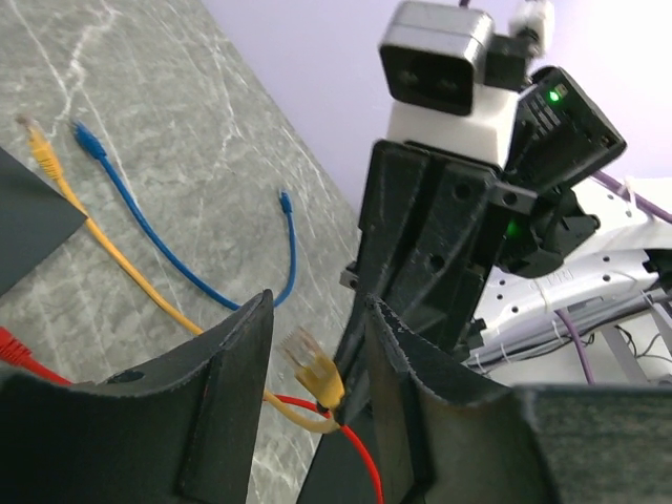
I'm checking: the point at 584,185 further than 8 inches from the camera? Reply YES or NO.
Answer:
YES
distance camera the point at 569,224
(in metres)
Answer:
Looks like 0.302 metres.
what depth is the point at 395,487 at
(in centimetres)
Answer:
It's about 7.8 centimetres away.
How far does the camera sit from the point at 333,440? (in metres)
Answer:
That's 0.422 metres.
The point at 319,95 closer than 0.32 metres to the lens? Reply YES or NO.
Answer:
NO
